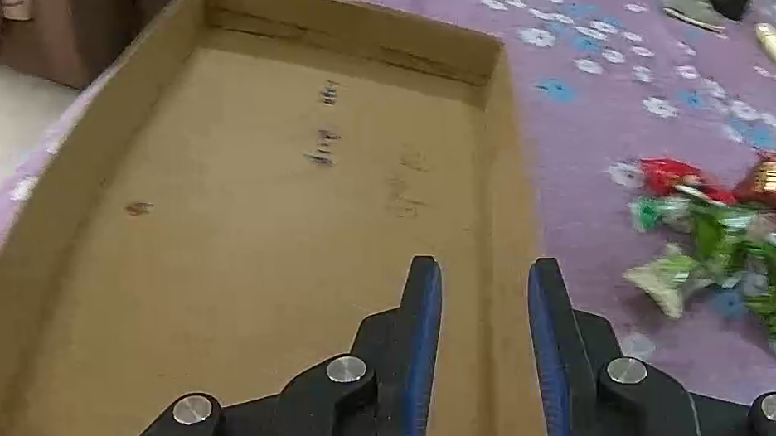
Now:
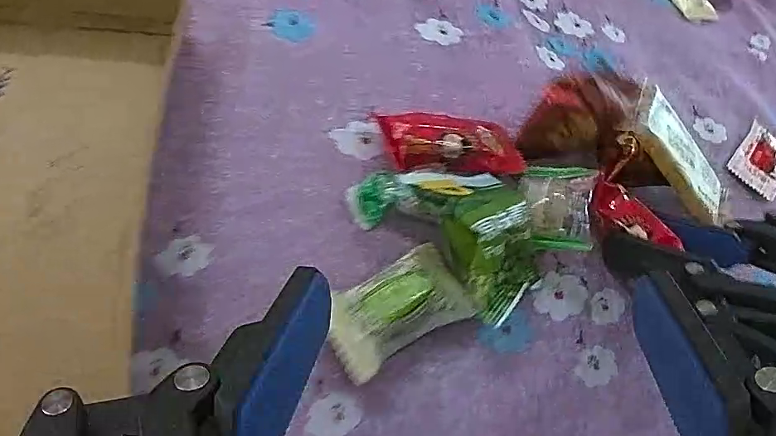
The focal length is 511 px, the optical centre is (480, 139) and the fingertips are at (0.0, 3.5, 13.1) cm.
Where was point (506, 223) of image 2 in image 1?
[738, 229]
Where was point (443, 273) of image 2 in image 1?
[693, 259]
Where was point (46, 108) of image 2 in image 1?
[376, 118]
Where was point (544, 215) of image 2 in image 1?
[753, 231]
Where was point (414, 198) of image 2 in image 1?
[685, 208]
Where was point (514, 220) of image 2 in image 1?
[742, 228]
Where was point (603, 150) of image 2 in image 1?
out of view
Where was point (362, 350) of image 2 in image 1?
[670, 297]
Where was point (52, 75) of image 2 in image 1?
[371, 94]
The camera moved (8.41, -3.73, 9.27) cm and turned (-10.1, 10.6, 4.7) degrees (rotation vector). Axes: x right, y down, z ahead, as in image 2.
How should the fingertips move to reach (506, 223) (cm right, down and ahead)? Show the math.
Match in image 1: (738, 229)
Lens distortion: too large to triangulate
Depth ≈ 18.6 cm
Right of the camera = (x - centre x) * depth / focal length = (506 - 480) * 18.6 / 511 = 0.9 cm
Down from the camera = (y - centre y) * depth / focal length = (223 - 139) * 18.6 / 511 = 3.1 cm
Offset = (right, down, depth) - fingertips = (0.9, 3.1, 18.6) - (0.0, 3.5, 13.1) = (0.9, -0.4, 5.5) cm
Would closing now pinch that exact spot? no
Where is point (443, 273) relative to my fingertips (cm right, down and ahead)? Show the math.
Match in image 1: (693, 259)
Lens distortion: too large to triangulate
Depth ≈ 18.3 cm
Right of the camera = (x - centre x) * depth / focal length = (443 - 480) * 18.3 / 511 = -1.3 cm
Down from the camera = (y - centre y) * depth / focal length = (273 - 139) * 18.3 / 511 = 4.8 cm
Offset = (right, down, depth) - fingertips = (-1.3, 4.8, 18.3) - (0.0, 3.5, 13.1) = (-1.3, 1.3, 5.2) cm
Would closing now pinch that exact spot? no
